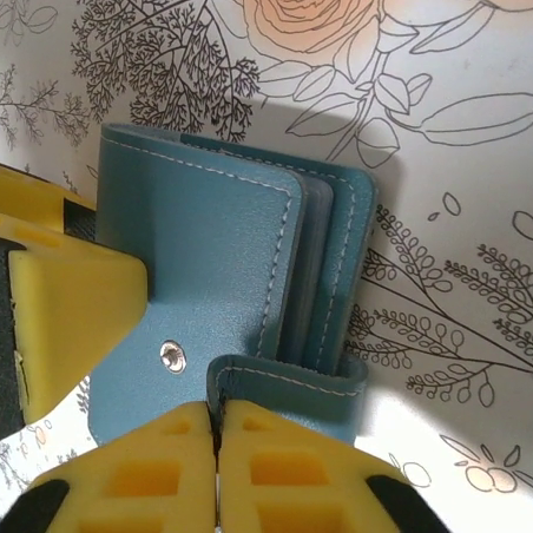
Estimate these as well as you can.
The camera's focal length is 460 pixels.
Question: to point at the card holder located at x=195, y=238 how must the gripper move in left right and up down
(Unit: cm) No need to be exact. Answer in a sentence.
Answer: The move is 0 centimetres left and 3 centimetres up.

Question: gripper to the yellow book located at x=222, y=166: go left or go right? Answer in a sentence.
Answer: I can't find the yellow book in this picture.

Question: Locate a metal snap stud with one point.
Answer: x=171, y=356

